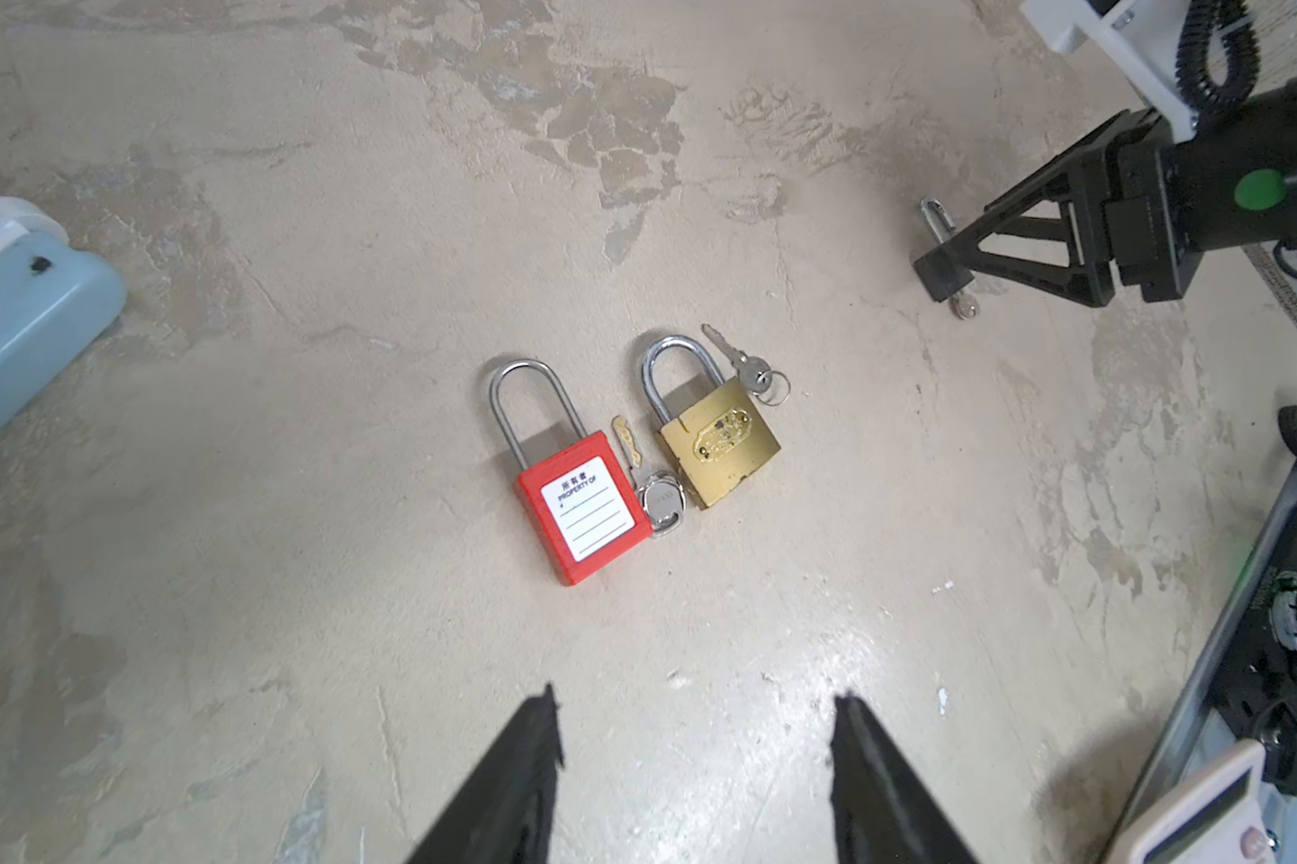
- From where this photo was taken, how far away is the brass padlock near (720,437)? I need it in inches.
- ~10.6 in.
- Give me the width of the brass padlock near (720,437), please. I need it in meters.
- ~0.045 m.
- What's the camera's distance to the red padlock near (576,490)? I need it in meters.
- ~0.237 m.
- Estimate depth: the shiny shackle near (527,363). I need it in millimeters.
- ~261 mm.
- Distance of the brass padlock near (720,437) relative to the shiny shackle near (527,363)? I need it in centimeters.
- ~8.9 cm.
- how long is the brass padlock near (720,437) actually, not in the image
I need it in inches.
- ~2.8 in.
